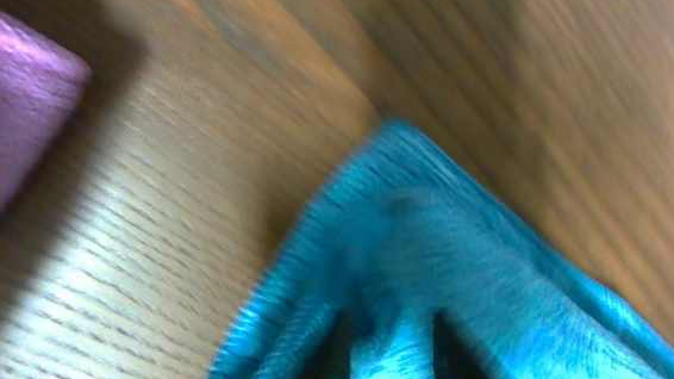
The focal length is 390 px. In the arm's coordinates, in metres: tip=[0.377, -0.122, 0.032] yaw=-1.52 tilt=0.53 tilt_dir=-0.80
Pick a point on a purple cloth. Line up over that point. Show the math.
Purple cloth: pixel (43, 73)
Going straight down, the gripper lands at: (330, 273)
Gap right in the picture ≈ -0.068 m
Gap up in the picture ≈ 0.059 m
Picture right, in the arm's axes = (cos(yaw), sin(yaw)) = (cos(-1.52), sin(-1.52)) = (0.051, -0.999)
Picture up, in the arm's axes = (-sin(yaw), cos(yaw)) = (0.999, 0.051)
Move = gap right × picture right + gap up × picture up = -0.068 × (0.051, -0.999) + 0.059 × (0.999, 0.051) = (0.055, 0.071) m
New position = tip + move = (0.377, -0.122) + (0.055, 0.071) = (0.432, -0.051) m
Length of the move = √(0.055² + 0.071²) = 0.090 m
Lined up already (within 0.02 m)? 0.090 ≥ 0.02, so no
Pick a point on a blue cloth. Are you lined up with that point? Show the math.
Blue cloth: pixel (406, 246)
Going straight down, the gripper lands at: (330, 273)
Gap right in the picture ≈ 0.028 m
Gap up in the picture ≈ 0.007 m
Picture right, in the arm's axes = (cos(yaw), sin(yaw)) = (cos(-1.52), sin(-1.52)) = (0.051, -0.999)
Picture up, in the arm's axes = (-sin(yaw), cos(yaw)) = (0.999, 0.051)
Move = gap right × picture right + gap up × picture up = 0.028 × (0.051, -0.999) + 0.007 × (0.999, 0.051) = (0.008, -0.028) m
New position = tip + move = (0.377, -0.122) + (0.008, -0.028) = (0.385, -0.150) m
Length of the move = √(0.008² + (-0.028)²) = 0.029 m
Lined up (within 0.02 m)? 0.029 ≥ 0.02, so no
